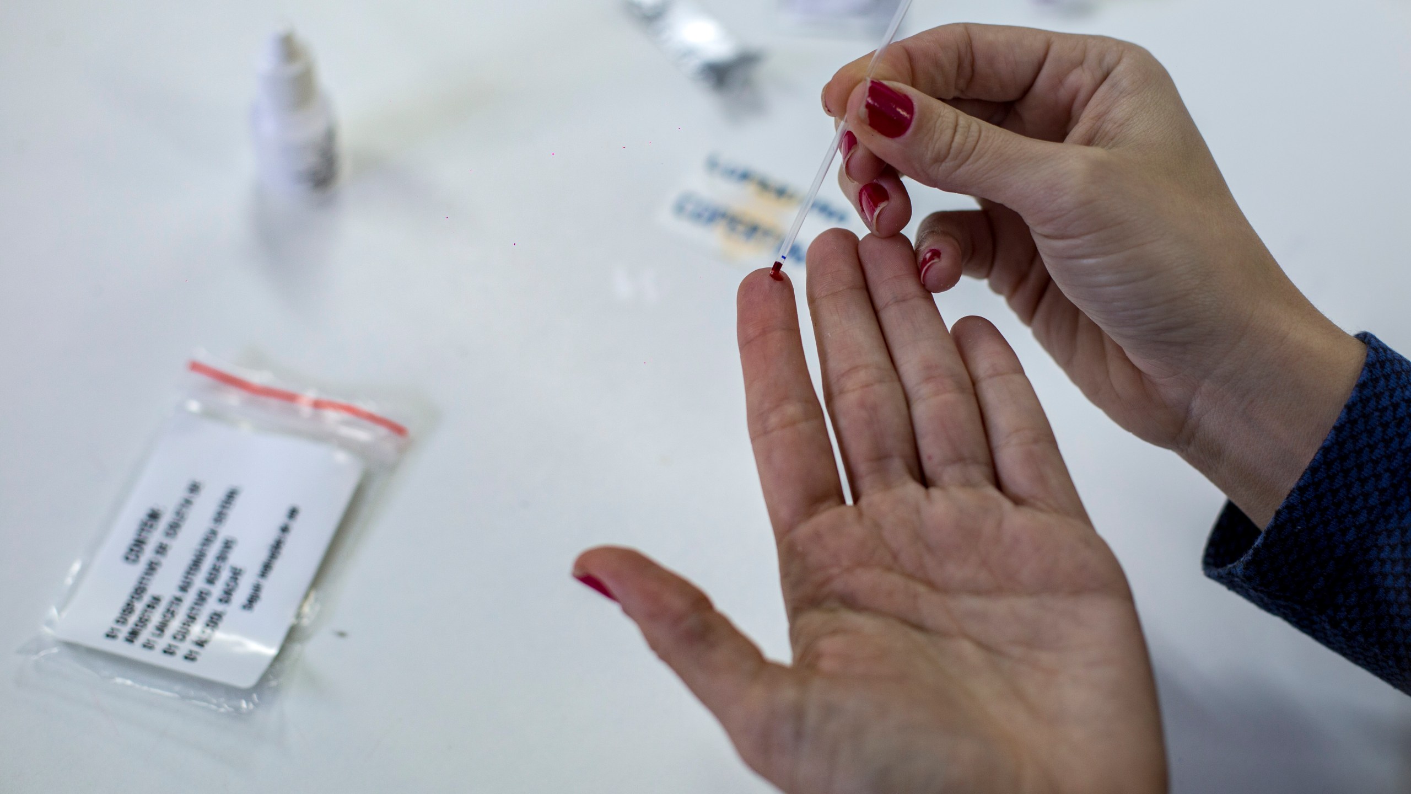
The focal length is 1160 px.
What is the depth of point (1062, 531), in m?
0.303
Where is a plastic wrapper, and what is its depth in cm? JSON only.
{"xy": [223, 543], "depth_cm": 36.4}
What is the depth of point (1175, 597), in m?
0.383
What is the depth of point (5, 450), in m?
0.377
